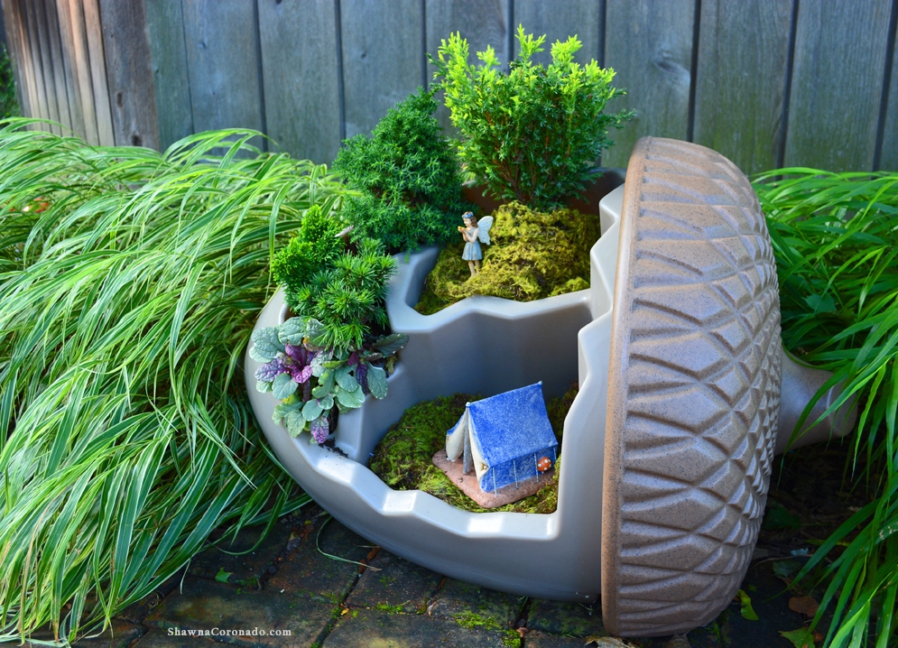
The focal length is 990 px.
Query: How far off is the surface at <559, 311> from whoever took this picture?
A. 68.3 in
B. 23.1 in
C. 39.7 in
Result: C
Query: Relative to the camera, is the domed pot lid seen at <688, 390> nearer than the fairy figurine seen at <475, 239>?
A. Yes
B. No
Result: A
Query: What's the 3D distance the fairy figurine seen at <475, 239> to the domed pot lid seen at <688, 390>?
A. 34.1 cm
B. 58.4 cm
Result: A
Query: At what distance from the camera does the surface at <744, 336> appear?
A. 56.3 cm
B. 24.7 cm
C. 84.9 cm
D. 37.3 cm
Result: C
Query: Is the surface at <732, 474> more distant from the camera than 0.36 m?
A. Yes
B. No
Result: A
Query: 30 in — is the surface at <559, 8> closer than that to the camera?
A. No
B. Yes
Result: A
